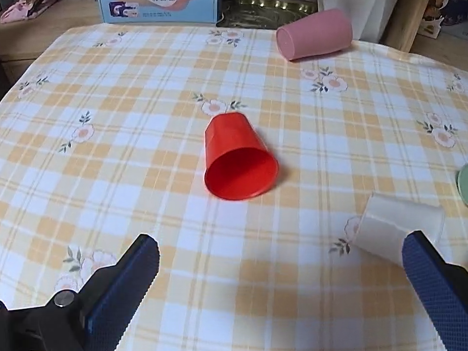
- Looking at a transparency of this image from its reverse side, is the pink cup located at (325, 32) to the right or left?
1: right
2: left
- 2
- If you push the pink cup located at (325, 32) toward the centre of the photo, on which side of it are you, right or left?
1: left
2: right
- 2
